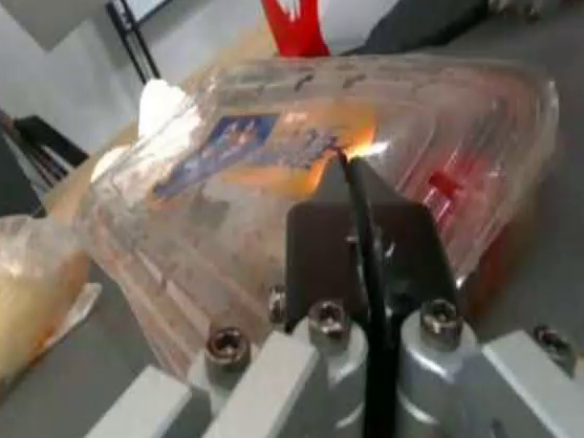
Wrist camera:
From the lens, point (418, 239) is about 11.7 cm away.
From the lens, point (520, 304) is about 12.3 cm away.
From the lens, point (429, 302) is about 9.9 cm away.
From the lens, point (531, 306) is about 12.1 cm away.
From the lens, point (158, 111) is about 31.7 cm away.
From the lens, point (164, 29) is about 289.6 cm away.
